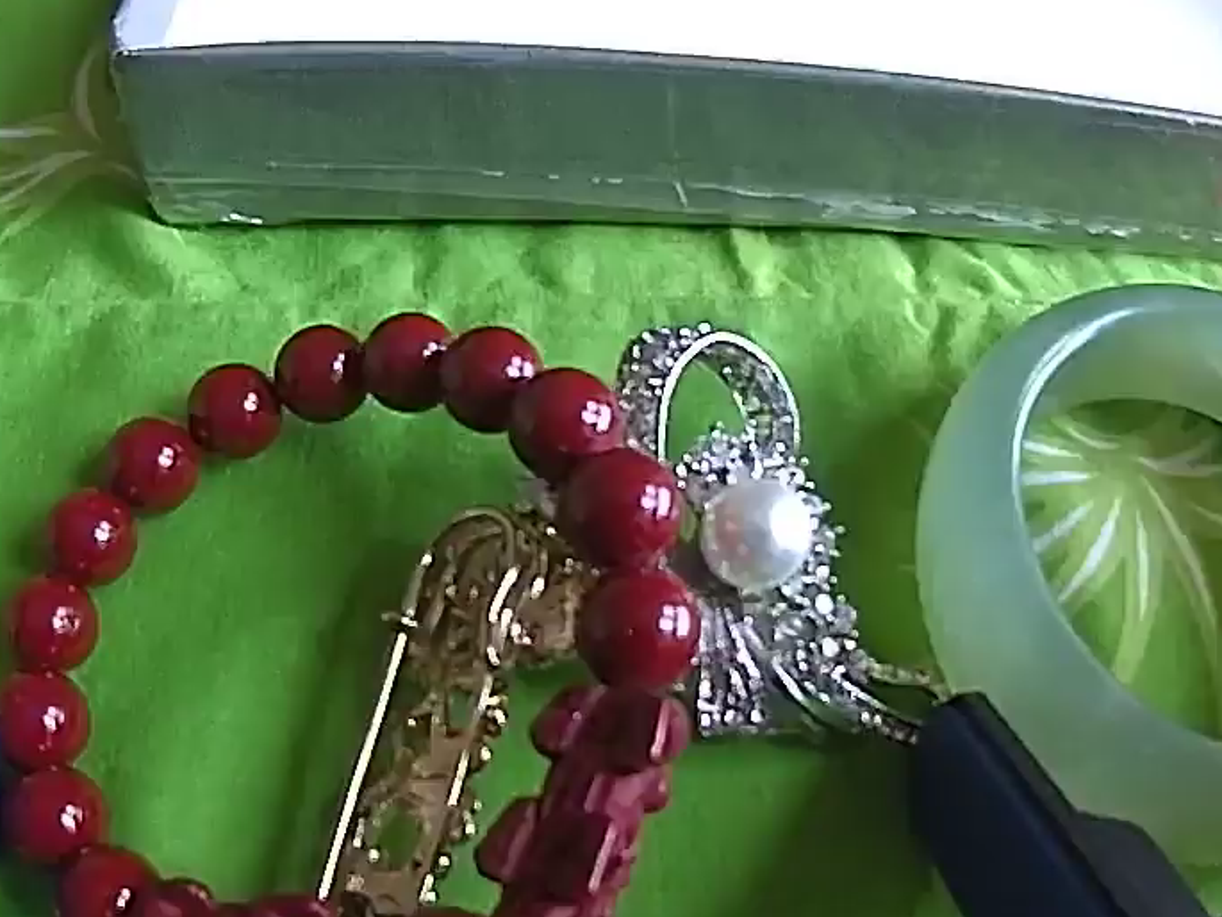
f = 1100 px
Query: Relative to the long gold safety-pin brooch, is the camera's pointing error a rightward one?
A) yes
B) no
Result: A
Query: When passing the long gold safety-pin brooch over to the white pearl, does the object travel rightward in the photo?
A) yes
B) no
Result: A
Query: In a top-to-bottom list of what's in the photo, would the white pearl be placed ahead of the long gold safety-pin brooch?
A) yes
B) no
Result: A
